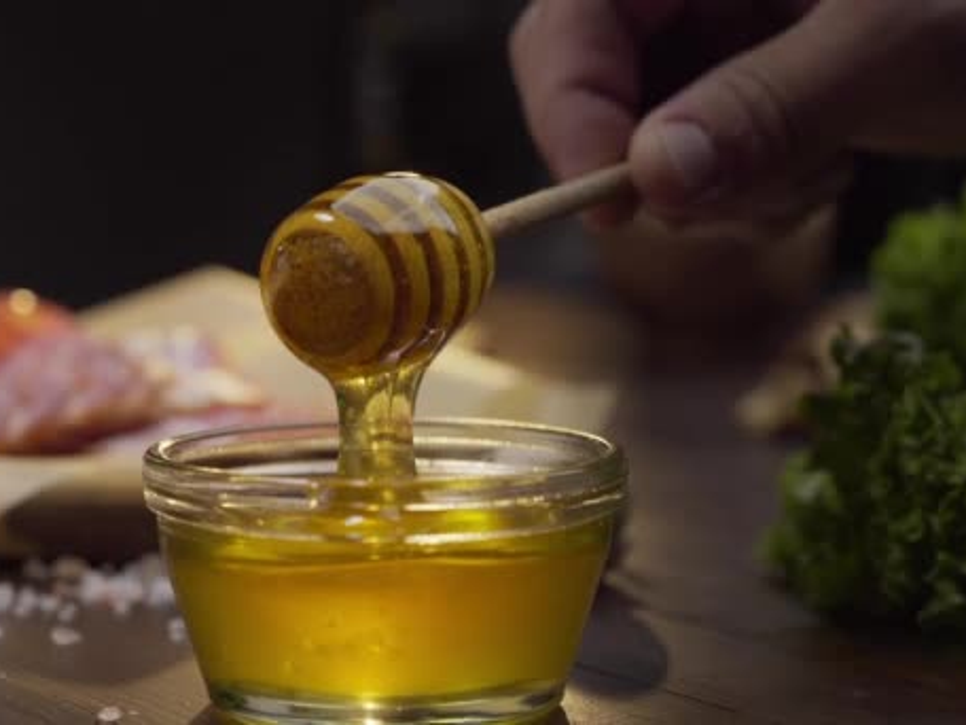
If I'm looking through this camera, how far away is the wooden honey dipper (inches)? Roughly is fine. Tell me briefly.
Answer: About 14 in.
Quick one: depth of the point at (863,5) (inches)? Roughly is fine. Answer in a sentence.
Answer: Its depth is about 16 in.
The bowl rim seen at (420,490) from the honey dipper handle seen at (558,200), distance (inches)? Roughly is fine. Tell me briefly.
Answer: Around 3 in, point to point.
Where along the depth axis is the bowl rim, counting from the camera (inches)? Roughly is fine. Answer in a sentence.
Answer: The depth is 14 in.
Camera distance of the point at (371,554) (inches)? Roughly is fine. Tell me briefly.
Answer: 14 in from the camera.
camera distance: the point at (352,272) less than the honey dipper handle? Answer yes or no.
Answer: Yes
